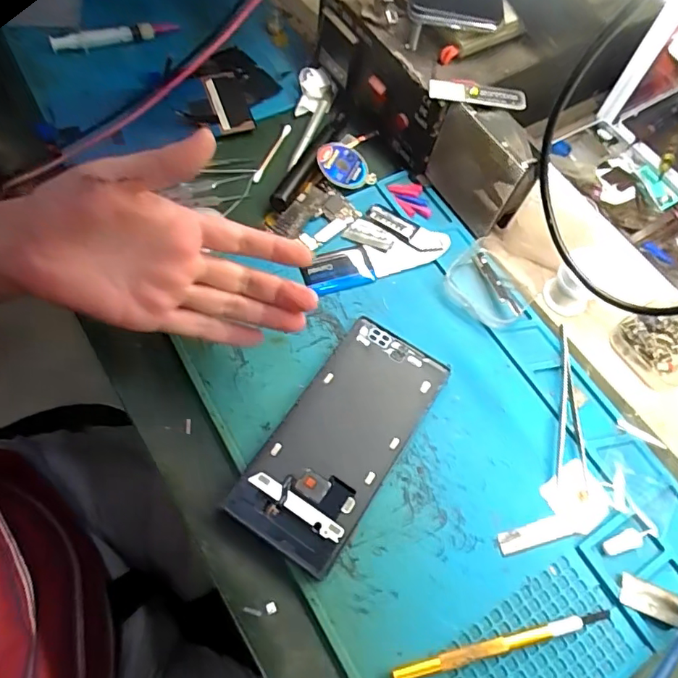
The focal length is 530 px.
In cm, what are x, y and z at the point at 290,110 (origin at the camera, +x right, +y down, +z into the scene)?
(-4.4, -20.8, 48.6)

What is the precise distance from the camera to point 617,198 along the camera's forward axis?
480 millimetres

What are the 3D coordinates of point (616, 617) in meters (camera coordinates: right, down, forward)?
(0.167, 0.168, 0.323)

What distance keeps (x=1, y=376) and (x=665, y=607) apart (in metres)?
1.04

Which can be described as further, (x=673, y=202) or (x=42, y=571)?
(x=673, y=202)

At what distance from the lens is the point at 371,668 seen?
0.987 ft

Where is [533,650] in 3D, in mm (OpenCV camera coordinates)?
(113, 182, 312)

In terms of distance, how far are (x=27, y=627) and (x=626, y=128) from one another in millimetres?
633

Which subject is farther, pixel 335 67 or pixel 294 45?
pixel 294 45

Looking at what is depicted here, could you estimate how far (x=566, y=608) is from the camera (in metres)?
0.32

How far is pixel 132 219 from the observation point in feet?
0.96

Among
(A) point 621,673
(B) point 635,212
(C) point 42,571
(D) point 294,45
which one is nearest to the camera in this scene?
(A) point 621,673

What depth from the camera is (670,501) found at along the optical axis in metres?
0.35

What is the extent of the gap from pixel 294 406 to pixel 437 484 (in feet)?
0.35

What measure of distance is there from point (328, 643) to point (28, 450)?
371 mm

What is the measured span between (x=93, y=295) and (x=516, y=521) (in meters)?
0.29

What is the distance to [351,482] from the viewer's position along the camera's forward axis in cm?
33.7

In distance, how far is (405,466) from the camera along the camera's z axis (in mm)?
352

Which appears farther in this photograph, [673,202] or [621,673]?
[673,202]

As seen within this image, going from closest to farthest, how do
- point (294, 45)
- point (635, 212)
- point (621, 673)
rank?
point (621, 673), point (635, 212), point (294, 45)

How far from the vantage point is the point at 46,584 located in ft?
1.26

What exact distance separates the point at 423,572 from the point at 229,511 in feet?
0.40

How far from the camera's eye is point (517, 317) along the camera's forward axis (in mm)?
403
